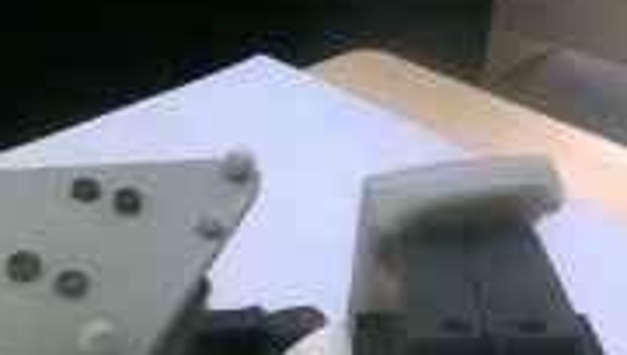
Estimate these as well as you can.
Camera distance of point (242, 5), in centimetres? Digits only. 95.6
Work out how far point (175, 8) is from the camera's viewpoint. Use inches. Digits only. 35.0
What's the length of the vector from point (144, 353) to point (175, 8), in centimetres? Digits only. 82.6
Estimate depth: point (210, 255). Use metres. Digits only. 0.123
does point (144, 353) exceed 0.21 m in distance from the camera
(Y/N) N.
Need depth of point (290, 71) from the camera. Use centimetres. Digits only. 53.9
